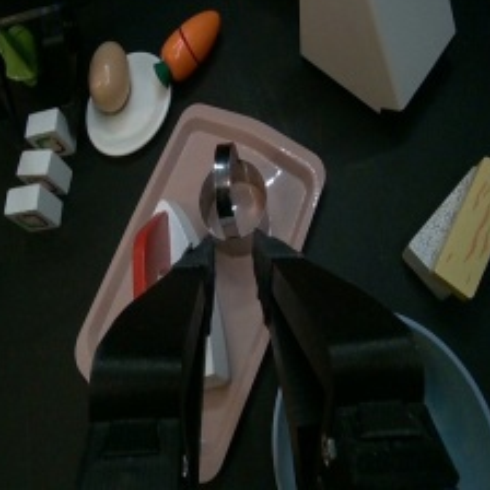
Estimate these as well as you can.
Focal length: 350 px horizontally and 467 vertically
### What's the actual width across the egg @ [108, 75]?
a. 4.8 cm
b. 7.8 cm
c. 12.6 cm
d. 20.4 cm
a

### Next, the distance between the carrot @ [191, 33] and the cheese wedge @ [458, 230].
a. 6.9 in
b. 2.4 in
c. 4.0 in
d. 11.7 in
d

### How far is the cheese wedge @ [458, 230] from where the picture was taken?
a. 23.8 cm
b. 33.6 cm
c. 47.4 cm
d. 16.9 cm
a

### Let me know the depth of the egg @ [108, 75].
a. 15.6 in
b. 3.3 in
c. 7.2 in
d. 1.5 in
a

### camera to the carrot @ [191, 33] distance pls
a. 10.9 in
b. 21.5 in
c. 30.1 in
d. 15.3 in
d

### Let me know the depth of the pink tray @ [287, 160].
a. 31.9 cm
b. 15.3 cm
a

